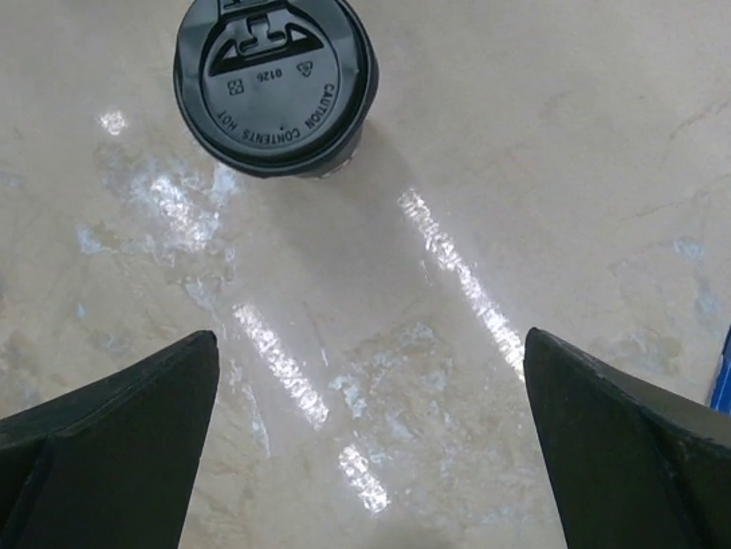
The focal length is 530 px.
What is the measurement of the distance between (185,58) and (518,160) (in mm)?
204

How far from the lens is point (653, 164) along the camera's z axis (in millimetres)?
325

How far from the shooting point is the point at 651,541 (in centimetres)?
8.0

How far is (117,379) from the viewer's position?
0.343 feet

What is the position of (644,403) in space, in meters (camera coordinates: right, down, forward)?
(0.048, 0.022, 0.089)

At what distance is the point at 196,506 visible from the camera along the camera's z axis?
0.353 m

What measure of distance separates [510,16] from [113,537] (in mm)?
344

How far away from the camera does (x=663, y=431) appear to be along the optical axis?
0.077 meters

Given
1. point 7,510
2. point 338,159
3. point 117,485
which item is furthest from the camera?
point 338,159

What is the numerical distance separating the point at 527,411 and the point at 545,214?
0.126 meters

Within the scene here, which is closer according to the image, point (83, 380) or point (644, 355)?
point (644, 355)

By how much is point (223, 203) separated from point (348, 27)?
16.3cm

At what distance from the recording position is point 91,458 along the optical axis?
0.082 meters

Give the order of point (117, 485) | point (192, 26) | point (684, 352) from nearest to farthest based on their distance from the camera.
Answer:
point (117, 485)
point (192, 26)
point (684, 352)

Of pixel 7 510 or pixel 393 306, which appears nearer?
pixel 7 510

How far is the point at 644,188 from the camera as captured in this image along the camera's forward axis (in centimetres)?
32.5

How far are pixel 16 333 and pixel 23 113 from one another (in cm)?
14.8

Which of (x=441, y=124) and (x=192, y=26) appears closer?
(x=192, y=26)

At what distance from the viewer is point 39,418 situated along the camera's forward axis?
0.085 metres

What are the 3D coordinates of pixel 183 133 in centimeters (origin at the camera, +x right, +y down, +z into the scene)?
(-11.9, -9.2, 34.7)

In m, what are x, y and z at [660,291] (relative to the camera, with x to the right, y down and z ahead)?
(0.186, 0.011, 0.326)

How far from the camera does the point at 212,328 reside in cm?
34.9

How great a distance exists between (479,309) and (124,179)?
248mm
